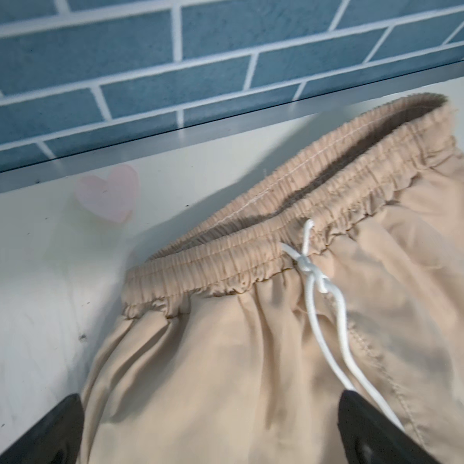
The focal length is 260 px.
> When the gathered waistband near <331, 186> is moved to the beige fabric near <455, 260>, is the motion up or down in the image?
Down
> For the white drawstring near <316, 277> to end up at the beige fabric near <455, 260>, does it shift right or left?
Right
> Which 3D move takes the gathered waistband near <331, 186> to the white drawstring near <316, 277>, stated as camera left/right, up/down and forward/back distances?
26 millimetres to the left; 71 millimetres down; 31 millimetres back
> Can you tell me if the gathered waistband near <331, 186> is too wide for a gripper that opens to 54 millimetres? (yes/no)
Yes
